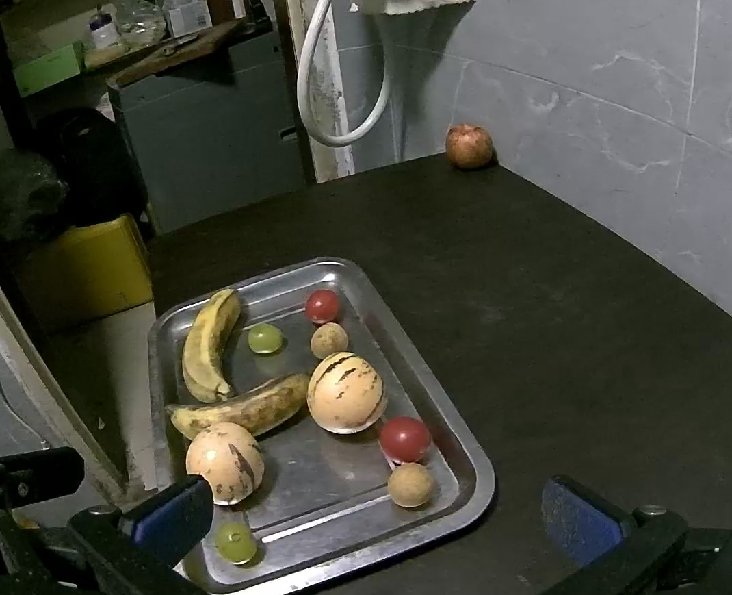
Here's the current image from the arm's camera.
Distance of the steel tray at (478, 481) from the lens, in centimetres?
28.9 cm
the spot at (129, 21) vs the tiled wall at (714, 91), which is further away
The spot at (129, 21)
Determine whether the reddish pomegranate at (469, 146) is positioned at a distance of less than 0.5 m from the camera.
No
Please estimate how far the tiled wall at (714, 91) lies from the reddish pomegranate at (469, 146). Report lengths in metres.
0.348 m
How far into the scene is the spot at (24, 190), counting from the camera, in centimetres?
140.7 cm
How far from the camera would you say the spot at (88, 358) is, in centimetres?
163.2 cm
